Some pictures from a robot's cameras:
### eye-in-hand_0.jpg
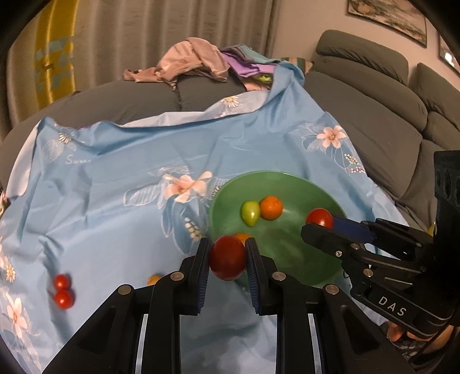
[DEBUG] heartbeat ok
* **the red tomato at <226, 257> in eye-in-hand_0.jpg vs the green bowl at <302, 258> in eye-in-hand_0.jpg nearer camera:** red tomato
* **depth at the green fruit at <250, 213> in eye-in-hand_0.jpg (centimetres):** 29
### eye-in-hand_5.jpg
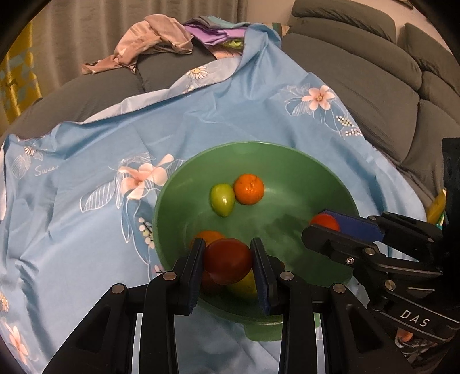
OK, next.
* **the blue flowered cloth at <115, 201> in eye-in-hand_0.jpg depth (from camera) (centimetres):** 27
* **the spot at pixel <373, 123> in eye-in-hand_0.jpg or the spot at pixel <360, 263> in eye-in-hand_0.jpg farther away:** spot at pixel <373, 123> in eye-in-hand_0.jpg
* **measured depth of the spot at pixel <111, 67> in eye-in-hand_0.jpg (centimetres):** 57
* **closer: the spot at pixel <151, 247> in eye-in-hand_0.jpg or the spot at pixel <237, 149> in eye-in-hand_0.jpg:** spot at pixel <151, 247> in eye-in-hand_0.jpg
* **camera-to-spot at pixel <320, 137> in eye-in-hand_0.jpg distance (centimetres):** 57
